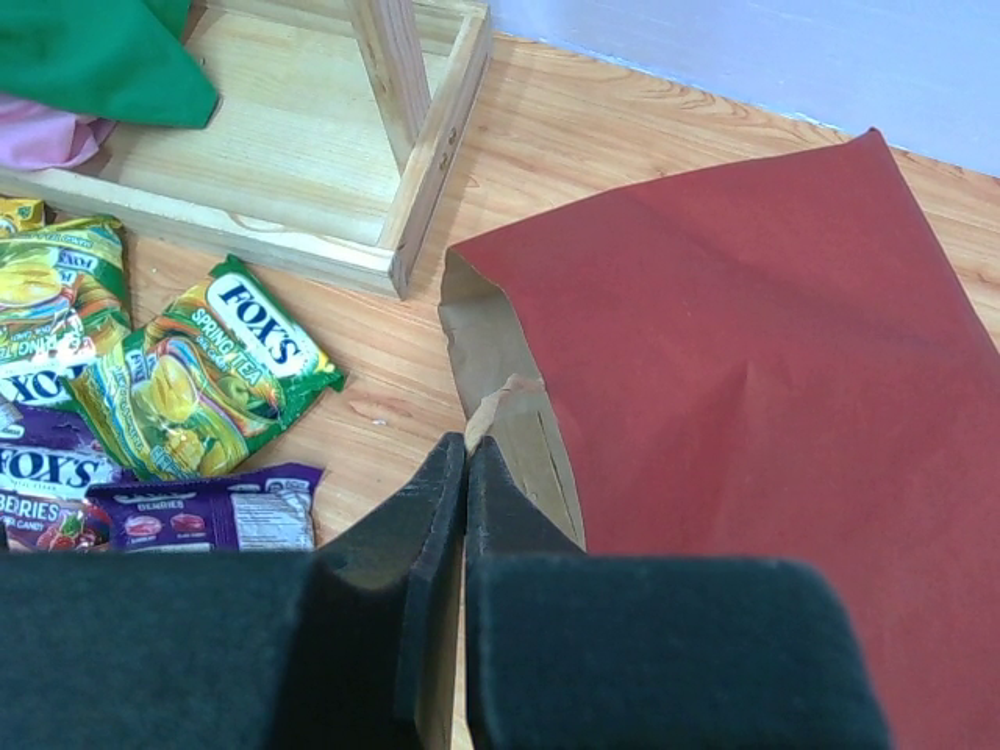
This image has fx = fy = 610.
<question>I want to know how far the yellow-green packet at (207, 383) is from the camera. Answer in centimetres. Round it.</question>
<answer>41 centimetres</answer>
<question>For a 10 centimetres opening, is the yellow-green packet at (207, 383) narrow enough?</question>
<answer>no</answer>
